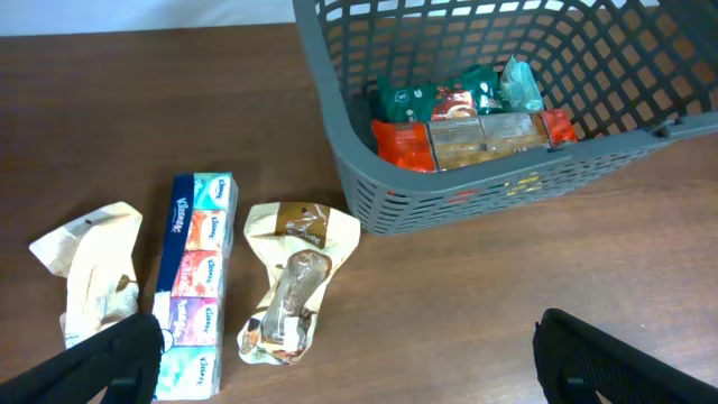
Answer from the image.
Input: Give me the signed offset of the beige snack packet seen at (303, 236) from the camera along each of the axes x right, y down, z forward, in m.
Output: -0.072, 0.043, 0.467
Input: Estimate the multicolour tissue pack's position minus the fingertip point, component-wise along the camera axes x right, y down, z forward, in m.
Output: -0.194, 0.086, 0.316
